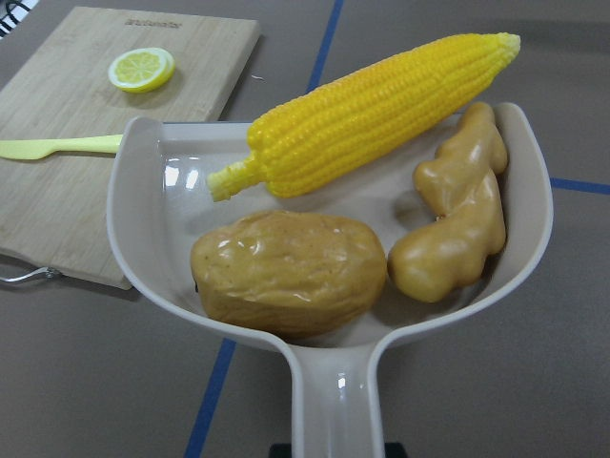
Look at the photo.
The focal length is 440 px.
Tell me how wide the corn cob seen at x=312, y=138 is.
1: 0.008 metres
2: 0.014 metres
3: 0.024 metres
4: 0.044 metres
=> 4
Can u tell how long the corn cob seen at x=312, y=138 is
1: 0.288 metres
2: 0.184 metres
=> 2
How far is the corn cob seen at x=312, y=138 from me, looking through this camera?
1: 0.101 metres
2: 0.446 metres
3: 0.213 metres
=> 3
